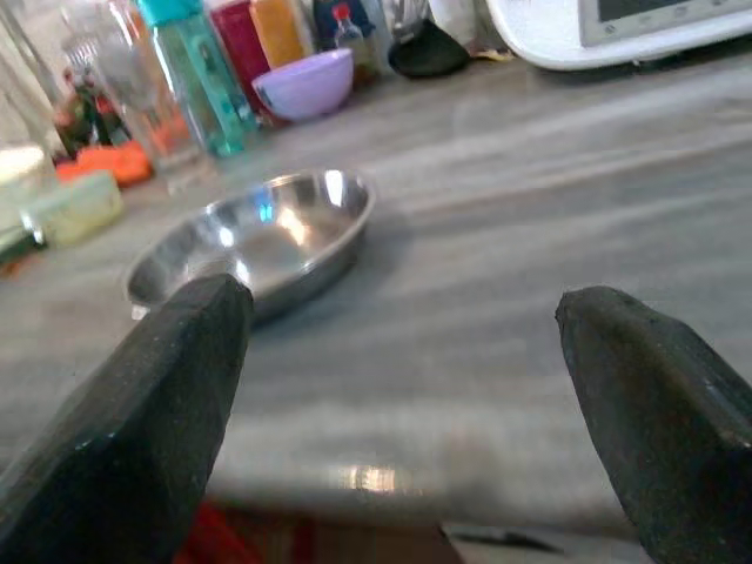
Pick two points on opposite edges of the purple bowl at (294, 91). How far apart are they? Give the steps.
Real size ≈ 11.7 cm
Opposite edges: (264, 102), (352, 73)
Size in the image = √((352 - 264)² + (102 - 73)²) = 93 px
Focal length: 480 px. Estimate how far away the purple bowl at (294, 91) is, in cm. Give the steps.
Distance = focal length · real size / size in the image = 480 · 11.7 / 93 = 60.4 cm
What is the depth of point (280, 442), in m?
0.17
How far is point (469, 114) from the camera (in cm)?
43.0
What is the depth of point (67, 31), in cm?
87.4
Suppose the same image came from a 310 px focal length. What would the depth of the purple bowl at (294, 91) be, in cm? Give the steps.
Distance = focal length · real size / size in the image = 310 · 11.7 / 93 = 39.0 cm
